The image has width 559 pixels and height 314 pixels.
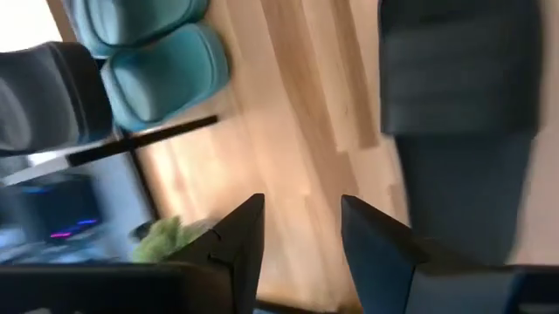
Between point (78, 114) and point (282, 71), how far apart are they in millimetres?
196

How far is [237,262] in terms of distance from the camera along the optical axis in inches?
2.36

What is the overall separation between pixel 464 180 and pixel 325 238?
6.70 inches

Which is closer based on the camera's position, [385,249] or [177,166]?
[385,249]

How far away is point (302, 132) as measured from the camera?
0.324 metres

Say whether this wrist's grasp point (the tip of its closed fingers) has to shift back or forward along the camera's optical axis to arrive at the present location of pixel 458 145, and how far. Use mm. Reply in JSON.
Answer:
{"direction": "forward", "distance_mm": 126}

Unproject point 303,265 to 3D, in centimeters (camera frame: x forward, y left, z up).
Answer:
(38.2, -2.9, -14.4)

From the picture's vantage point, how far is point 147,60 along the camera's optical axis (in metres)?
0.364

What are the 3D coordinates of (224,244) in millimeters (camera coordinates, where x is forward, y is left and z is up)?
(66, 14, -20)

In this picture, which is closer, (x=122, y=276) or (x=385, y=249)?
(x=122, y=276)

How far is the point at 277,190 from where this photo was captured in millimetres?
367

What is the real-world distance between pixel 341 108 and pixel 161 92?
0.238 meters

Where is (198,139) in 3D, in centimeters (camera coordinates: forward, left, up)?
(40.9, 12.0, 2.8)

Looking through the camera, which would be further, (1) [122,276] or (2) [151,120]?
(2) [151,120]

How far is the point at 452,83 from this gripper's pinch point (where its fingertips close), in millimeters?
188

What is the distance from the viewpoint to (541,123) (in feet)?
0.718

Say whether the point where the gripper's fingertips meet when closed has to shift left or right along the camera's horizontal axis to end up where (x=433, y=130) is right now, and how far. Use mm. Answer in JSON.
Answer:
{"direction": "right", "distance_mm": 118}

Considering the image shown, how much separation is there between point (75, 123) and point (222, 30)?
193 millimetres

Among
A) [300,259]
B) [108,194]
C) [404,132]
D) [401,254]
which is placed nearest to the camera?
[401,254]

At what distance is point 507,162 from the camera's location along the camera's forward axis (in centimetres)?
22.9

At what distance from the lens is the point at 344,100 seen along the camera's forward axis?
0.290 m

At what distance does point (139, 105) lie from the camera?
399 millimetres

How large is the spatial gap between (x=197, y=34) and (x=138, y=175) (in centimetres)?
30.5

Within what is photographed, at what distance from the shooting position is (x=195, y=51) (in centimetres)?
32.7

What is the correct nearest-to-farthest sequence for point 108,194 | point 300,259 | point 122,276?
point 122,276 < point 300,259 < point 108,194

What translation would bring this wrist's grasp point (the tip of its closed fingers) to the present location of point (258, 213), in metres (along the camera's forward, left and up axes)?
(-0.023, 0.017, 0.003)

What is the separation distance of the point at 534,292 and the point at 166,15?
1.331 ft
